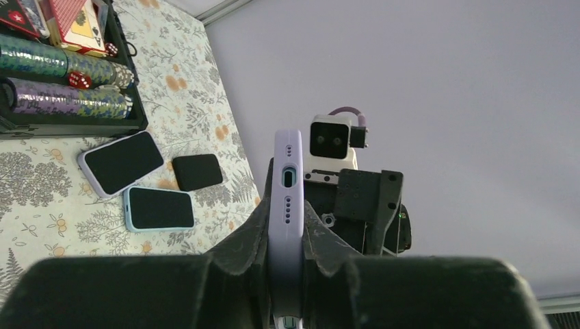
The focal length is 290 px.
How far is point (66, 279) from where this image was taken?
3.3 cm

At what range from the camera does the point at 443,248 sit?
0.794 metres

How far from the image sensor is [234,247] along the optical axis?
0.084 meters

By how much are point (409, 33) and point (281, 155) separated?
0.786 metres

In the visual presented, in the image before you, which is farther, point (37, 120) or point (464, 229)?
point (464, 229)

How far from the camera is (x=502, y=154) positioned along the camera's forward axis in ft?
2.366

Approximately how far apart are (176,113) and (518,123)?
80.8cm

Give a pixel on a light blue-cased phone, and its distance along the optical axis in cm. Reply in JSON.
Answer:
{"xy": [159, 208], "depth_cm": 51.7}

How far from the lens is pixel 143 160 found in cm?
51.5

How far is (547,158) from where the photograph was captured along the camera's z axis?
0.692 m

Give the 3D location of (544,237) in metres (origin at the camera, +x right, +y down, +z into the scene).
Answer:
(0.624, 0.172, 0.716)

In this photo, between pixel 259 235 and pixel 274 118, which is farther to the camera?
pixel 274 118

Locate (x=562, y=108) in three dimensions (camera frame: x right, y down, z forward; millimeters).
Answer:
(625, -136, 671)

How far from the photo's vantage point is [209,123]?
773 millimetres

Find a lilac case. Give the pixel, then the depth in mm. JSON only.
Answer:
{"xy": [287, 199], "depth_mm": 102}

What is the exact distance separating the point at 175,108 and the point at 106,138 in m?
0.211

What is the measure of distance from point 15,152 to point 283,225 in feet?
1.380

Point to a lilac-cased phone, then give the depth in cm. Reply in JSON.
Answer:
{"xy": [122, 164], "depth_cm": 47.2}

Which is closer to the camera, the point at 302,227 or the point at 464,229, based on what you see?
the point at 302,227

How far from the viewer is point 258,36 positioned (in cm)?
88.2
